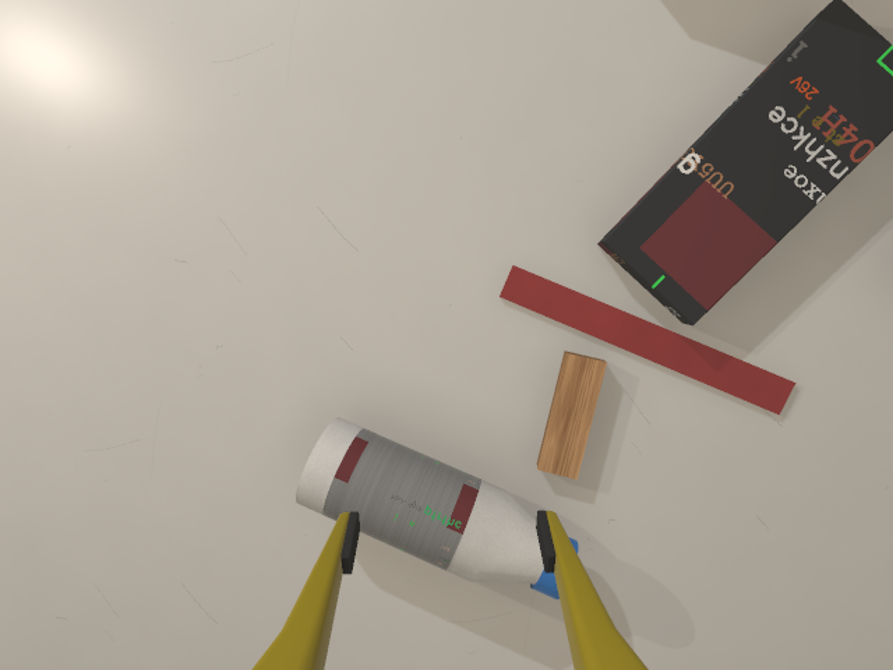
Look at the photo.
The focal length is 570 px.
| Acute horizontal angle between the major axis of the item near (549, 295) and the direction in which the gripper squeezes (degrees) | 23 |
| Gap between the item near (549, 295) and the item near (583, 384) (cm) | 1 |
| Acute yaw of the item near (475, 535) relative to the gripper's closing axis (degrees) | 22 |
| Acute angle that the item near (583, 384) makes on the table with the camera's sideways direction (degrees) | 78 |
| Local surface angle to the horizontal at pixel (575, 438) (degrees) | 0 |
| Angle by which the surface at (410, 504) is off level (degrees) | 20 |
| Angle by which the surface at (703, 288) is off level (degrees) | 0 |
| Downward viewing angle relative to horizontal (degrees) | 81 |
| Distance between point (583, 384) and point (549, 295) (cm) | 5 |
